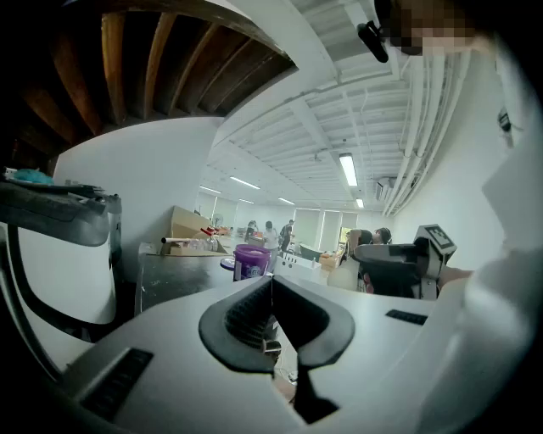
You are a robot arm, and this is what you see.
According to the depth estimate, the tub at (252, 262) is 0.49 m from the camera.
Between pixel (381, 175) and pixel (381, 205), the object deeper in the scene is pixel (381, 205).
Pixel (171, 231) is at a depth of 0.96 m.
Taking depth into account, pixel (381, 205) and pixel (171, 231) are 5.52 m apart.
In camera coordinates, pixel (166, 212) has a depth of 1.27 m.
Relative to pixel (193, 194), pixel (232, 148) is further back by 0.92 m.
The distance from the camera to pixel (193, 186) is 1.49 m.
